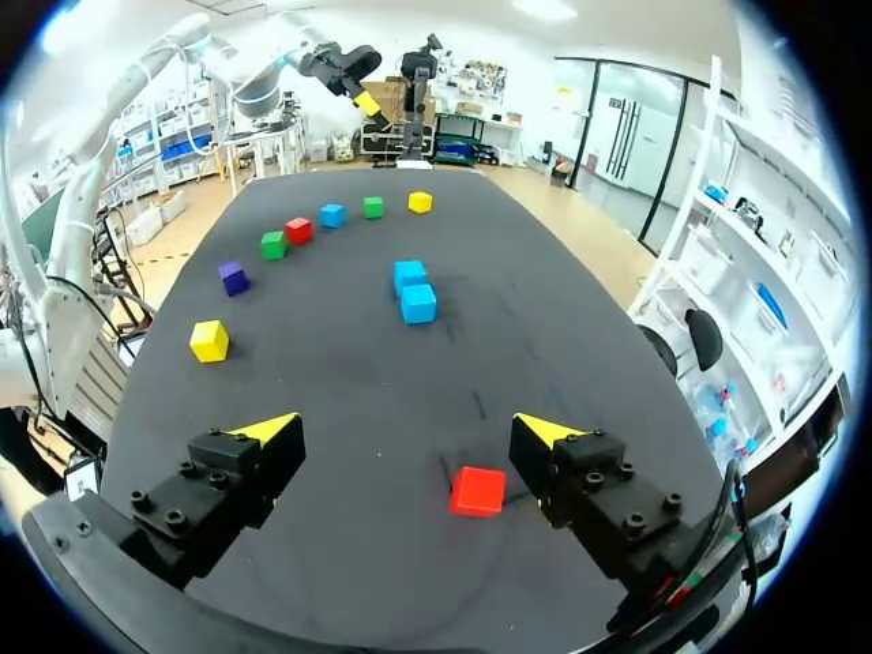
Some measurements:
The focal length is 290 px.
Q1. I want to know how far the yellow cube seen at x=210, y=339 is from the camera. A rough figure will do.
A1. 22 cm

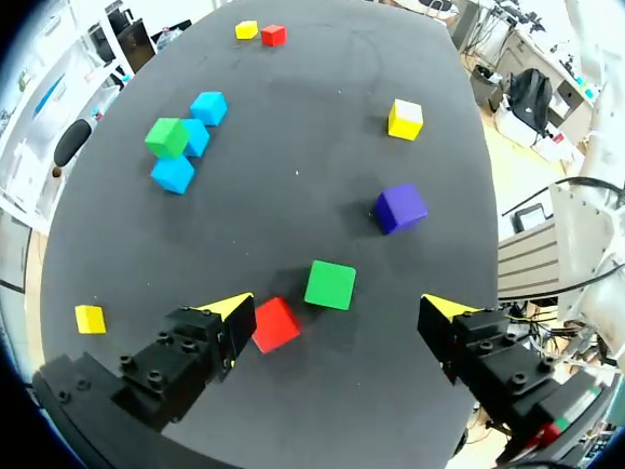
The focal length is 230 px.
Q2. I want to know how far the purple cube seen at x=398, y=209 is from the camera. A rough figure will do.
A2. 17 cm

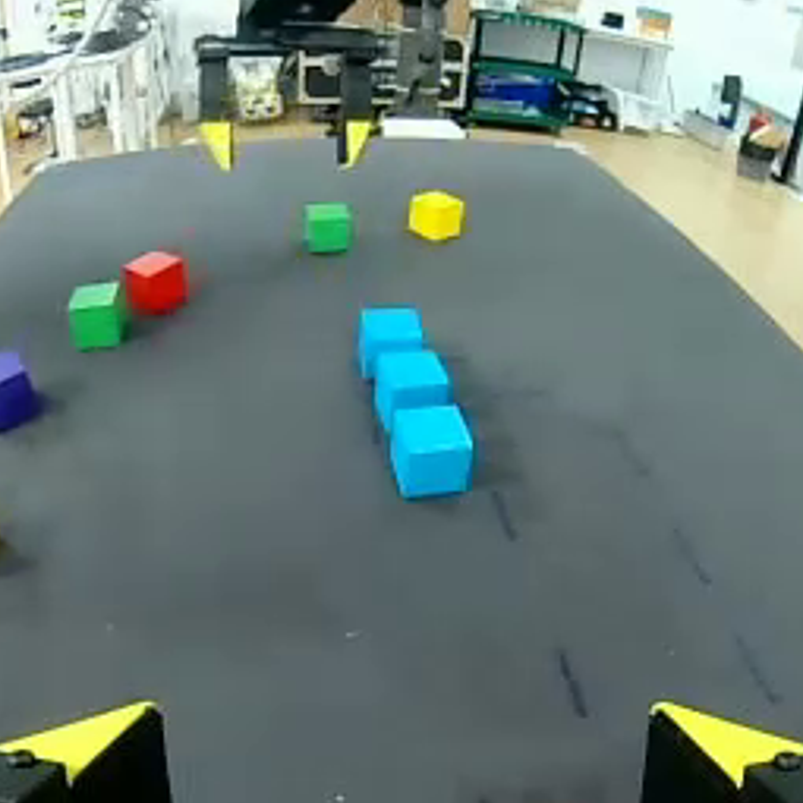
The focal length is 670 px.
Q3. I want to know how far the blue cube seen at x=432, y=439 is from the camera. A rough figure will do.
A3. 29 cm

